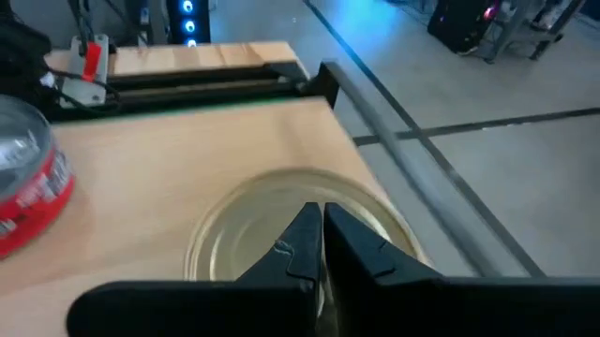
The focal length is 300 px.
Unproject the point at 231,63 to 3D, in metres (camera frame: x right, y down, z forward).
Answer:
(-0.116, -0.180, 0.529)

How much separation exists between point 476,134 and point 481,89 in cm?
61.9

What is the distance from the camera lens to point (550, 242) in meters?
1.43

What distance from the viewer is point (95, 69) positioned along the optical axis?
37.2 centimetres

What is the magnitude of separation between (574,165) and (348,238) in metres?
2.46

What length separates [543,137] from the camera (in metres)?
2.02

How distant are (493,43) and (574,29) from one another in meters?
1.53

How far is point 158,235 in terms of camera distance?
153 mm

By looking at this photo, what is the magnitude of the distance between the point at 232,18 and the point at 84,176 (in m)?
2.67

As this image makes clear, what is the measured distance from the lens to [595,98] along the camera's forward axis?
2.45 meters

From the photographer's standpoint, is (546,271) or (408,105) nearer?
(546,271)

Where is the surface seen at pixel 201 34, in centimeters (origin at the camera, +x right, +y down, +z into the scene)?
(-60.3, -82.4, 188.9)

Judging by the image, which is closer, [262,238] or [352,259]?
[352,259]

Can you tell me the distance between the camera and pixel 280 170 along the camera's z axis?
18.4 centimetres

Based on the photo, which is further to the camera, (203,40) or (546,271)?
(203,40)

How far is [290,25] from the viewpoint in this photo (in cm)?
256.0

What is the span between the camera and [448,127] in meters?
1.93

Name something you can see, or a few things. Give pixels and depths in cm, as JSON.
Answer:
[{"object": "gold-lid can", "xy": [253, 225], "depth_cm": 15.9}]
